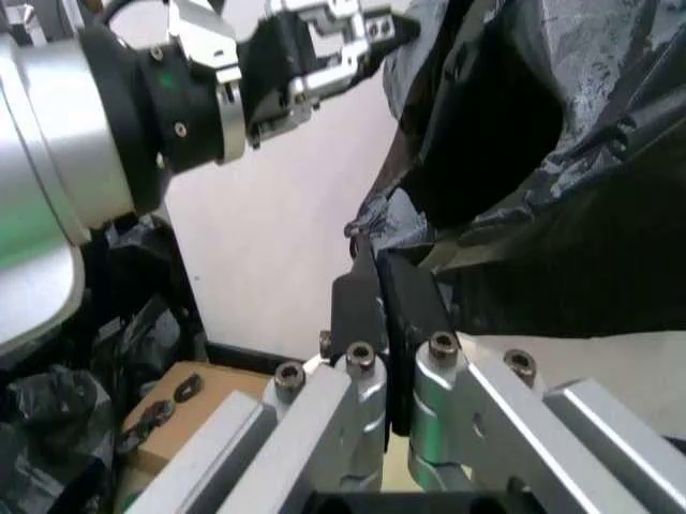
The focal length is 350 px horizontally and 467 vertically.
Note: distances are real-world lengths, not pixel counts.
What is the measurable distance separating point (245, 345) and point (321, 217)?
36.8 cm

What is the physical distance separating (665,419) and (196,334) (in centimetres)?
92.0

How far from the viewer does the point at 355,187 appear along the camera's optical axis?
0.556 meters

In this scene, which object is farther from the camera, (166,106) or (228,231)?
(228,231)

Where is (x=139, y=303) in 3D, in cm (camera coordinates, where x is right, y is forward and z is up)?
(-55.6, 97.0, -9.4)

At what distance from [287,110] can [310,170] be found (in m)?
0.397

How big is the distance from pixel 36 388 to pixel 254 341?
16.72 inches

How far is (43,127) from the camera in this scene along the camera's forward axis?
0.427 ft

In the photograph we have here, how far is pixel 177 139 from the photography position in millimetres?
161

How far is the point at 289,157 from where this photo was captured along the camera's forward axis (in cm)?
59.7

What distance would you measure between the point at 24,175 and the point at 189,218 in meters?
0.689

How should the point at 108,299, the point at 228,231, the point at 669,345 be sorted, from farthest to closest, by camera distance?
1. the point at 108,299
2. the point at 228,231
3. the point at 669,345

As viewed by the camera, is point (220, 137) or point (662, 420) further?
point (662, 420)

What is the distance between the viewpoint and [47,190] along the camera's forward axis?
0.434ft

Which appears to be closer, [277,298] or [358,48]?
[358,48]

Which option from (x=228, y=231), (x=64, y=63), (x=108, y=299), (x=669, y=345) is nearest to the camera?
(x=64, y=63)

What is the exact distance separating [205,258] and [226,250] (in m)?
0.080

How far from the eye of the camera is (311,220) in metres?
0.619

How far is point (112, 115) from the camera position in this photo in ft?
0.465

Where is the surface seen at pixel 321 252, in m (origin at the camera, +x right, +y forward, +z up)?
(-0.032, 0.634, 0.009)

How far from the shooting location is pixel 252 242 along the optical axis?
0.711 m

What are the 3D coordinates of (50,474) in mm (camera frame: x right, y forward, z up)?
(-487, 585, -274)

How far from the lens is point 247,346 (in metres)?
0.841
